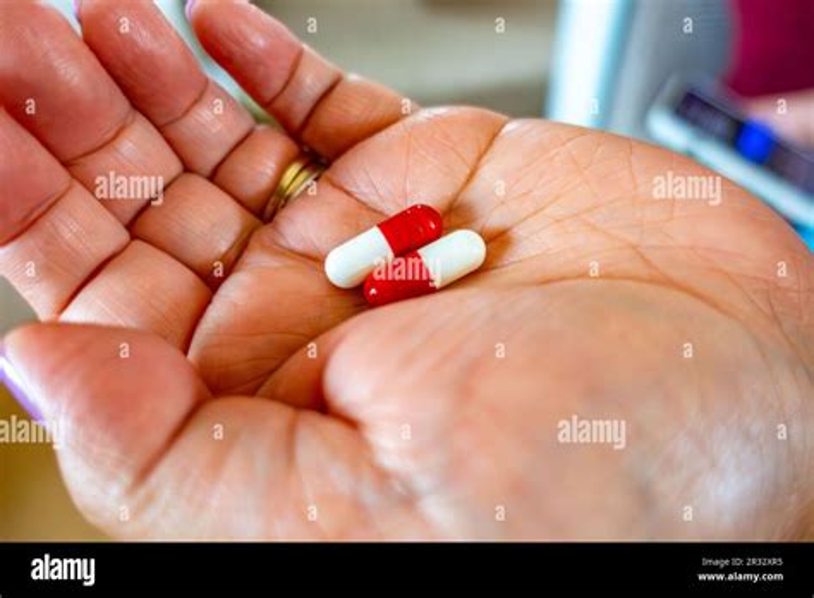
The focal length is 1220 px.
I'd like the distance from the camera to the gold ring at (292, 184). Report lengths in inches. 8.5 in.
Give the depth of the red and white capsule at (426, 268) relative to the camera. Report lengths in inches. 7.6 in.
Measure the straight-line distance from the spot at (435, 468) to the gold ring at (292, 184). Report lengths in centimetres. 7.0 cm.
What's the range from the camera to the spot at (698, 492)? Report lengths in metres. 0.176 m.
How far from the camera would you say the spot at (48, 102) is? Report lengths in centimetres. 19.3 cm.
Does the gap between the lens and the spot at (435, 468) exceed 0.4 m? No.
